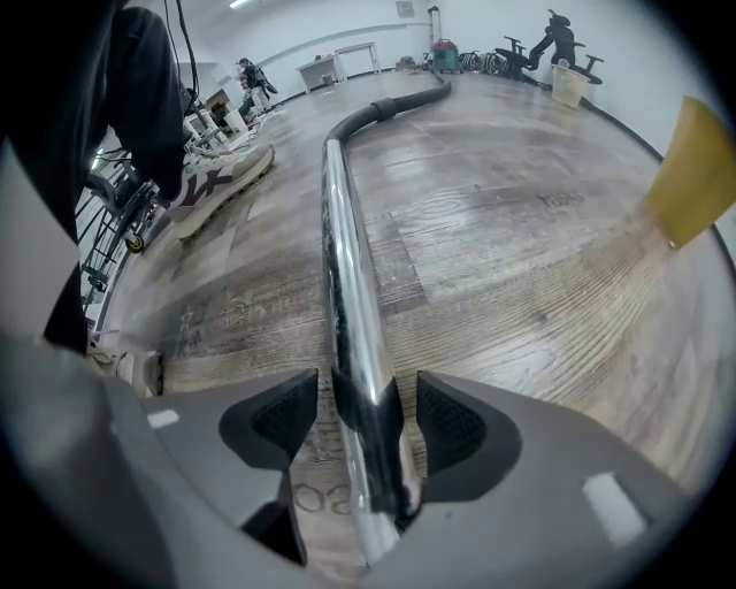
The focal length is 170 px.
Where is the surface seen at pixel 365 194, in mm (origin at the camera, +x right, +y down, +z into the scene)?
(-4, -112, 196)

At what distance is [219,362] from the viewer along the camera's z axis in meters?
0.14

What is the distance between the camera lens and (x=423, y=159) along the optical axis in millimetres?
210

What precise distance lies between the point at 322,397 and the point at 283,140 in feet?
2.14

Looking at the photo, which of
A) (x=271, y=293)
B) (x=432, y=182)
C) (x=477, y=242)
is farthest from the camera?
(x=432, y=182)

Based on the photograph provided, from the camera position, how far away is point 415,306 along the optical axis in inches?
5.03

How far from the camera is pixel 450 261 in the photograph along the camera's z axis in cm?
13.7

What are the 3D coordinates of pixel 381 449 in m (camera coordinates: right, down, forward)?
(0.007, 0.088, 0.075)

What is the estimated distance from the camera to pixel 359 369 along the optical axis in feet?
0.31

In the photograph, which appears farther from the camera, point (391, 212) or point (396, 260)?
point (391, 212)

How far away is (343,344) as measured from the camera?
0.380ft

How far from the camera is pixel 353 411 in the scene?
0.09 meters

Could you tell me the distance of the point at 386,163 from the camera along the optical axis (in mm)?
219

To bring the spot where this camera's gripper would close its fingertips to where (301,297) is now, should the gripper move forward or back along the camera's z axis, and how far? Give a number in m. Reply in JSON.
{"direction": "forward", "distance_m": 0.045}

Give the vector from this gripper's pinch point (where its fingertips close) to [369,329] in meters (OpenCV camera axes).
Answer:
(0.008, -0.025, 0.008)

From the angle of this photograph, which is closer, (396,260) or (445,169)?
(396,260)

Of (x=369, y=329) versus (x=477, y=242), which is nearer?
(x=369, y=329)

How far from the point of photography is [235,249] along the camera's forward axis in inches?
8.24

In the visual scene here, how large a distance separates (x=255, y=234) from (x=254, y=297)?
103mm

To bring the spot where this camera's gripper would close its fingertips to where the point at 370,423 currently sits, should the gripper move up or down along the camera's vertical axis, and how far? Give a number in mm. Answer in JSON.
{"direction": "down", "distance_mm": 22}

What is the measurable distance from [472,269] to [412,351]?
3.21 inches

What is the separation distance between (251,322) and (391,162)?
0.27 meters

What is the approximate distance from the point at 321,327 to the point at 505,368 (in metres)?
0.14

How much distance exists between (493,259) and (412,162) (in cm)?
17.8

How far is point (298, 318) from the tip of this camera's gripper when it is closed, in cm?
7.0

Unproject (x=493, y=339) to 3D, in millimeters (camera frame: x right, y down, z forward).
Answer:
(88, 37, 104)

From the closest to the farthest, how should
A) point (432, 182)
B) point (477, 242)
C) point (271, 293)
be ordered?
point (477, 242) → point (271, 293) → point (432, 182)
